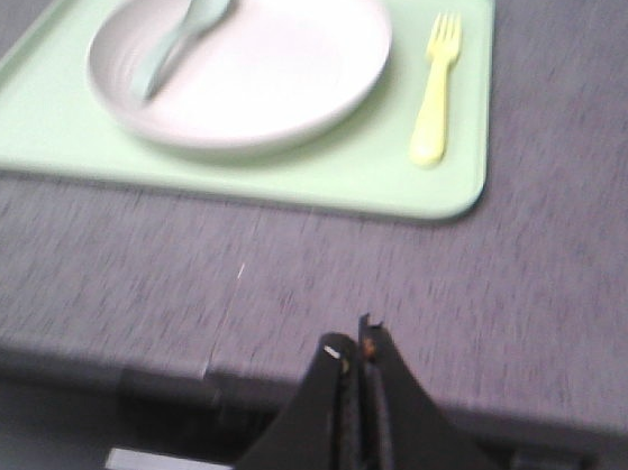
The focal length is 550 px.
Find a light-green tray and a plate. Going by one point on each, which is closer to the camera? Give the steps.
Light-green tray: pixel (51, 128), depth ≈ 40.9 cm
Plate: pixel (298, 53), depth ≈ 45.6 cm
Compare the depths: 40.9 < 45.6
Closer to the camera: light-green tray
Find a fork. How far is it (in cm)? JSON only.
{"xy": [428, 143], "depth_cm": 38.7}
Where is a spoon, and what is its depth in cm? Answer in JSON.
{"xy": [210, 0], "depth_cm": 47.7}
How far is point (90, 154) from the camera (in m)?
0.392
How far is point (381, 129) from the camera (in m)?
0.401
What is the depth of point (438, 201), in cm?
35.9
